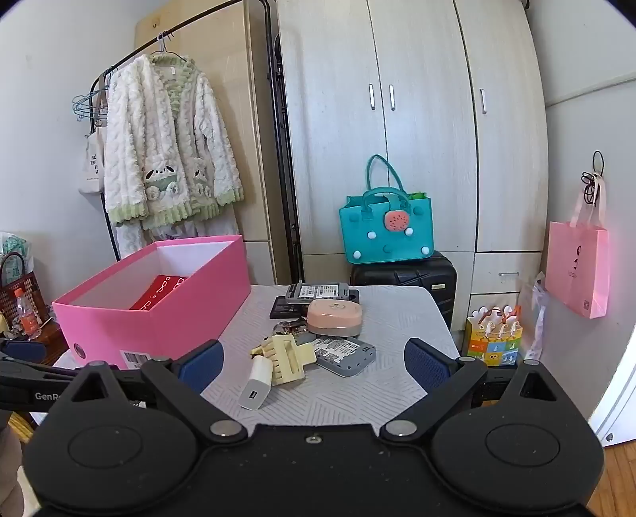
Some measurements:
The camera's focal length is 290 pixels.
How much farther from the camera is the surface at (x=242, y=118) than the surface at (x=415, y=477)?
108.5 cm
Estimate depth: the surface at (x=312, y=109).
97.3 cm
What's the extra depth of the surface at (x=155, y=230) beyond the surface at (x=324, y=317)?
66.6 cm
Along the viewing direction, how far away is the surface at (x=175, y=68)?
83.3 cm
